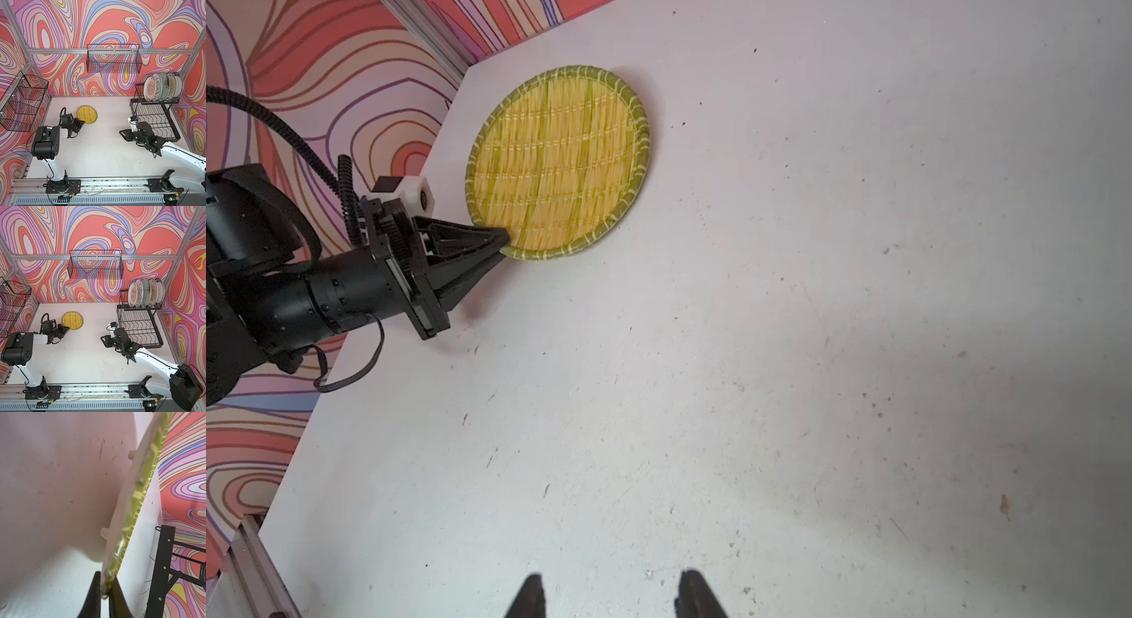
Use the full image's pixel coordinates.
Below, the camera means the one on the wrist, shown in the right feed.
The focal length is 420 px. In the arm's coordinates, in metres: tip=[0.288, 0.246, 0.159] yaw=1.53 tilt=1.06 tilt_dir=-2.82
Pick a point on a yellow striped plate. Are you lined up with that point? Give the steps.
Yellow striped plate: at (559, 161)
Going straight down, the gripper lands at: (781, 598)
Offset right in the picture ~ -0.146 m
Offset up in the picture ~ 0.360 m
Picture right, in the arm's axes = (cos(yaw), sin(yaw)) = (cos(1.53), sin(1.53)) = (0.041, 0.999)
Picture up, in the arm's axes = (-sin(yaw), cos(yaw)) = (-0.999, 0.041)
Move = offset right * picture right + offset up * picture up = -0.146 * (0.041, 0.999) + 0.360 * (-0.999, 0.041) = (-0.366, -0.131) m
Goal = tip + move = (0.288, 0.246) + (-0.366, -0.131) = (-0.078, 0.115) m
Length of the move = sqrt((-0.366)**2 + (-0.131)**2) = 0.389 m
Lined up (within 0.02 m)? 0.389 >= 0.02, so no
